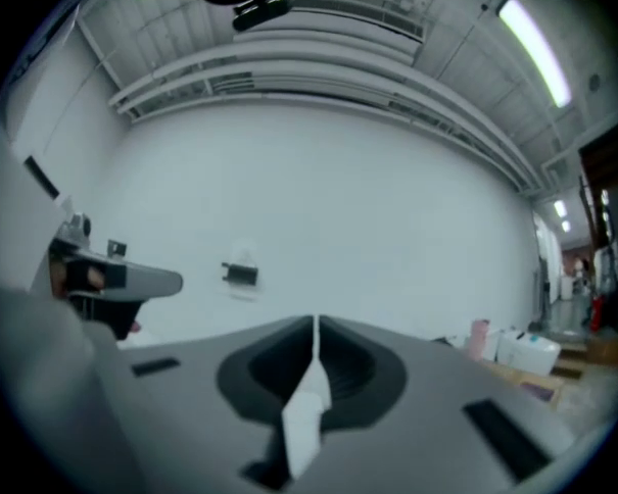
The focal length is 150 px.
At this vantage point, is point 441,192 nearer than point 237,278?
No

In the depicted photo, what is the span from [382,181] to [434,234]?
53.9 centimetres

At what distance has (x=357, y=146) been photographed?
993 mm

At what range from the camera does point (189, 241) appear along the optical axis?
2.669 feet

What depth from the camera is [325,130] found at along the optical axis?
1.01 meters

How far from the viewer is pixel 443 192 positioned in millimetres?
976

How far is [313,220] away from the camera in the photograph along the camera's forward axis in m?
0.87

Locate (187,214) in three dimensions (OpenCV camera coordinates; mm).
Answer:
(-790, -202, 839)

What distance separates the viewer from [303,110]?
1.04 m

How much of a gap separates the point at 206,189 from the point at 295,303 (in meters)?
0.91

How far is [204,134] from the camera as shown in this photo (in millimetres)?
961

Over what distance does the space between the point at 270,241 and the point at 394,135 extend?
1385 mm

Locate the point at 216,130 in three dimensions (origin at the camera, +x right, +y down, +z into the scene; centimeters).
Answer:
(-78.5, -96.2, 97.2)

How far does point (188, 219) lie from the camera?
835mm

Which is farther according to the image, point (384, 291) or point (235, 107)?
point (235, 107)

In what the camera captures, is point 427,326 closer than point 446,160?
Yes

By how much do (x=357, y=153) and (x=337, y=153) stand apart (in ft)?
0.49

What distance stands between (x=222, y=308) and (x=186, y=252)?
40.7cm

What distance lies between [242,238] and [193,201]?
0.46 meters

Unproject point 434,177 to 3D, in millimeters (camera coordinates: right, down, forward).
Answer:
(1066, -591, 998)

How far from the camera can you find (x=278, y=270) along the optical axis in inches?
32.01
